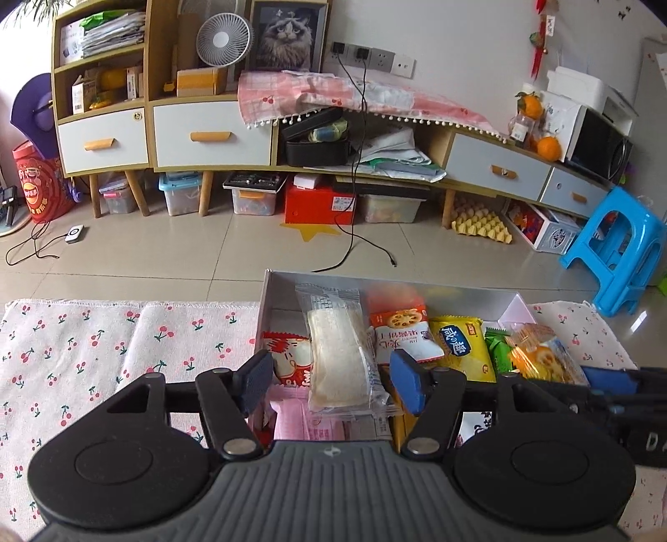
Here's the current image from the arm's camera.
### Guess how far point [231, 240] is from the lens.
890 mm.

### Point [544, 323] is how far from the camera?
316 mm.

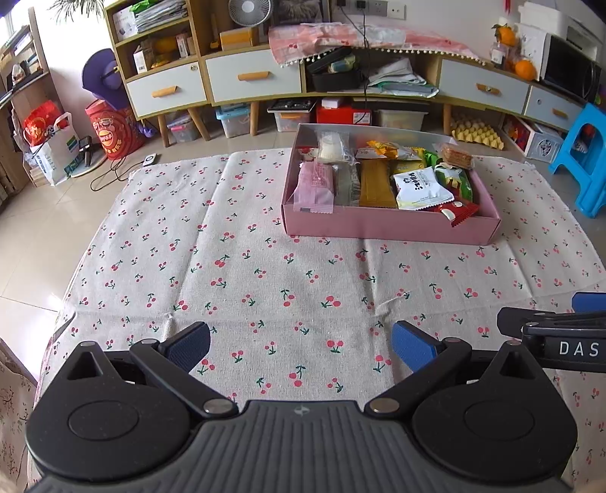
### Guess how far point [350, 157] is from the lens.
320 mm.

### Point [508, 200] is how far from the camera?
344 mm.

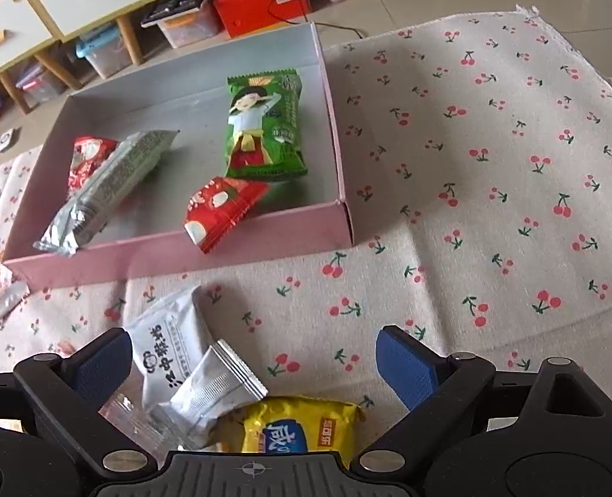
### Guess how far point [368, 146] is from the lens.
302 mm.

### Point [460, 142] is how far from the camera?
285 mm.

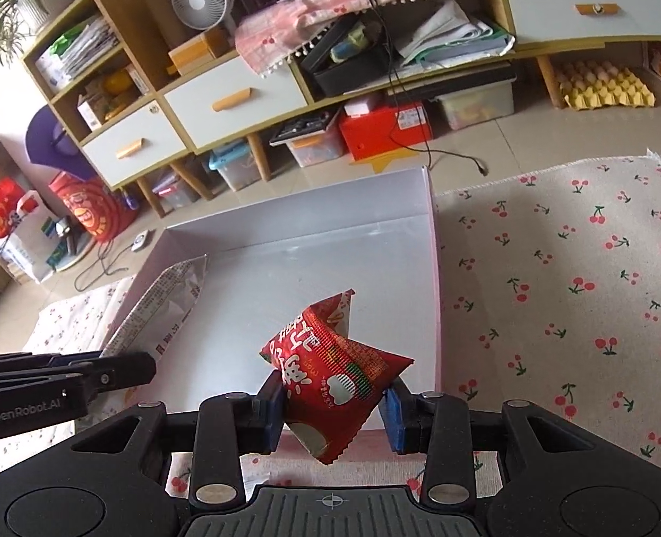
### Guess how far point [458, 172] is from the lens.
860 mm.

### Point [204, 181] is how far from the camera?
1248 mm.

